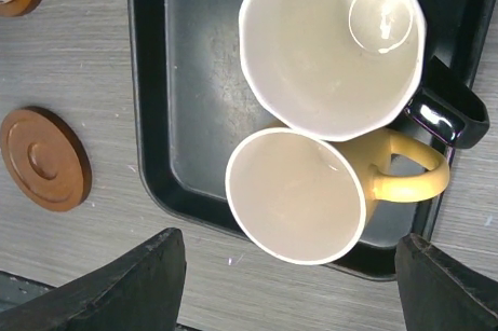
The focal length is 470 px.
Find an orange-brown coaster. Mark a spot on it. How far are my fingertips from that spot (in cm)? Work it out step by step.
Where the fingertips would meet: at (289, 241), depth: about 14.9 cm
Orange-brown coaster: at (45, 157), depth: about 46.2 cm
Ahead = object depth - fingertip depth = 46.2 - 14.9 = 31.3 cm
Right of the fingertips: about -24.9 cm
Down from the fingertips: about -4.5 cm
Straight-line distance = sqrt(ahead^2 + right^2 + down^2) = sqrt(31.3^2 + (-24.9)^2 + (-4.5)^2) = 40.2 cm
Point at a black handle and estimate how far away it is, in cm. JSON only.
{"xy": [446, 108], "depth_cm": 20.3}
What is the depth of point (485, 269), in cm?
33.5
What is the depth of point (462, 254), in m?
0.338
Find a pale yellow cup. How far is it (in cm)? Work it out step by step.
Position in the image: (306, 183)
Edges: (226, 194), (427, 198)
Size in pixels = sqrt((427 - 226)^2 + (198 - 194)^2) = 201 px
True size: about 11.0 cm
Distance = focal length * true size / size in pixels = 470 * 11.0 / 201 = 25.7 cm
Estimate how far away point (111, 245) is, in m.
0.488
